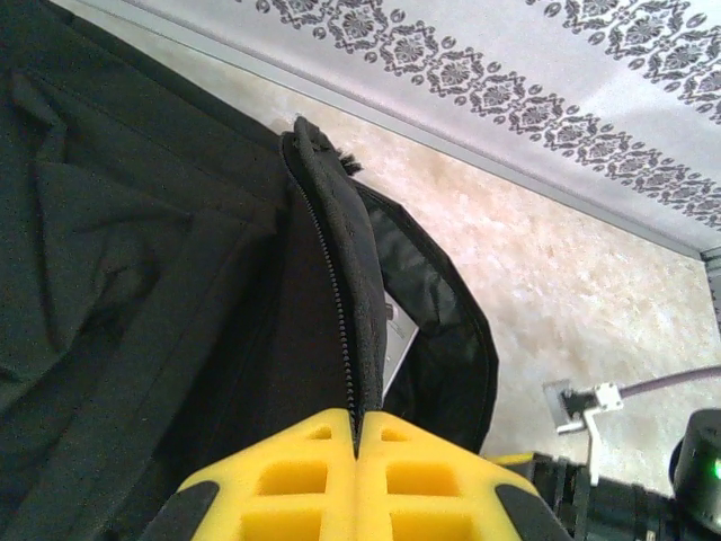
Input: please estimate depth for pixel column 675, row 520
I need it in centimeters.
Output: 30.5
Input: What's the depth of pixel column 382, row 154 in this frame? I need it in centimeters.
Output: 49.6
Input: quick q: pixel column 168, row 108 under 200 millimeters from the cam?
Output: No
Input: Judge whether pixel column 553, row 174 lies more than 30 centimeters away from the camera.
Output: Yes
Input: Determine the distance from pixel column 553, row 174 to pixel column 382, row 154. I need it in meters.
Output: 0.280
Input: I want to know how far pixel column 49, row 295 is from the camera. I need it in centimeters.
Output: 26.8
